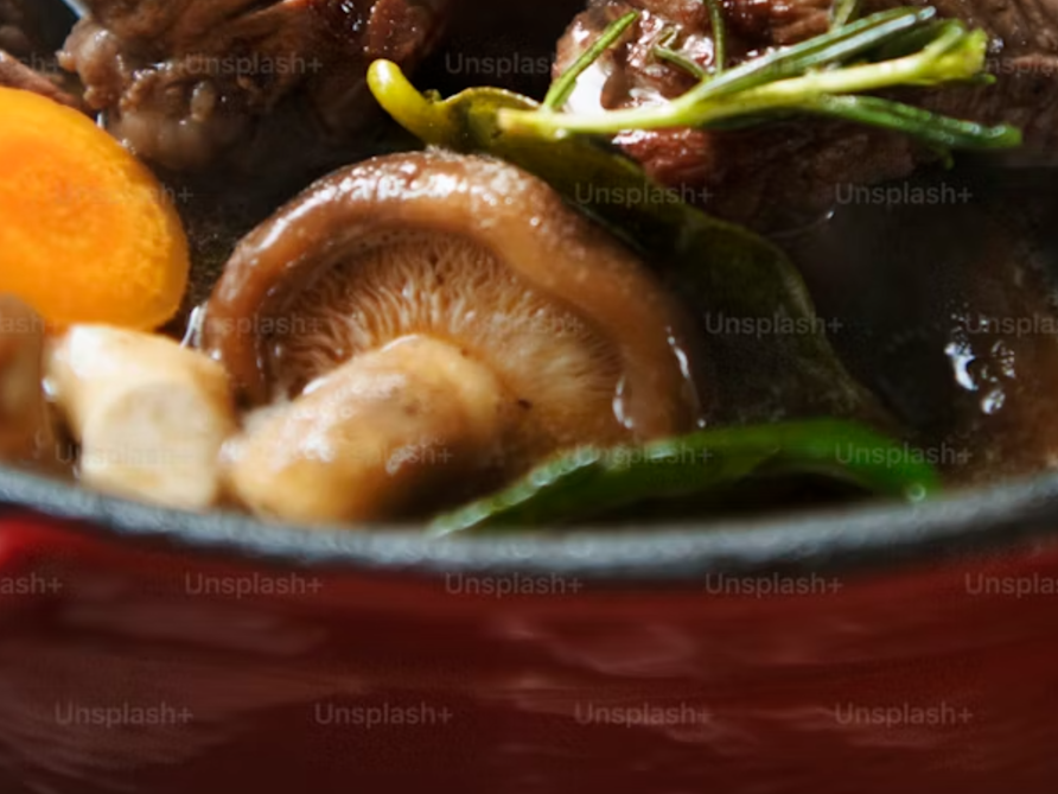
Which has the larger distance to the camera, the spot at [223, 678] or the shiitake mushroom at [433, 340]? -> shiitake mushroom at [433, 340]
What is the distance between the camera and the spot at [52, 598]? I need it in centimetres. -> 20.8
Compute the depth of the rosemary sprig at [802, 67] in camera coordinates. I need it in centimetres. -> 25.3
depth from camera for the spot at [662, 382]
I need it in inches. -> 9.6
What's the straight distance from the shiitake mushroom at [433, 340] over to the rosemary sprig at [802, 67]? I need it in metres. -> 0.038
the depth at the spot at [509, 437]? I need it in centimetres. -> 24.5
